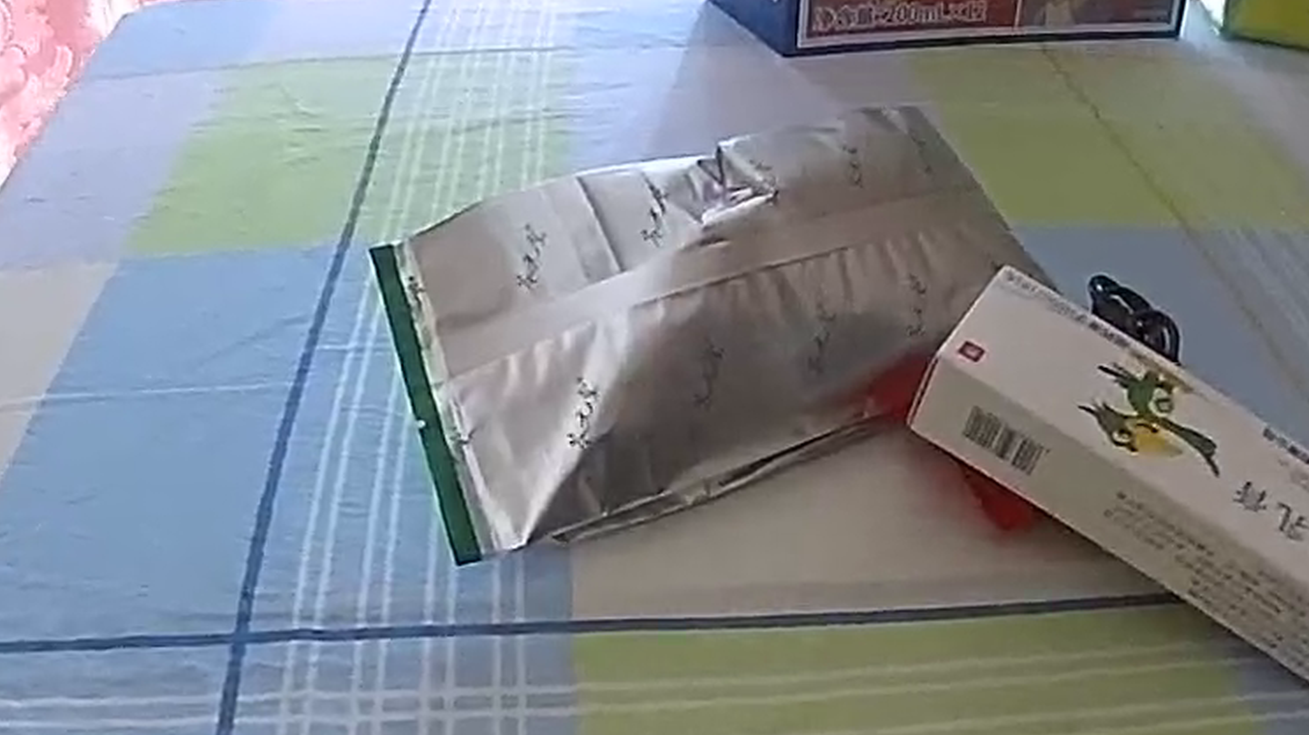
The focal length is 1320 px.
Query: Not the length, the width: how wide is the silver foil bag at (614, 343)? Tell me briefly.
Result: Close to 78 mm.
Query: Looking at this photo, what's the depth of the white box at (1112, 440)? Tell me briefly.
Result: It's roughly 265 mm from the lens.
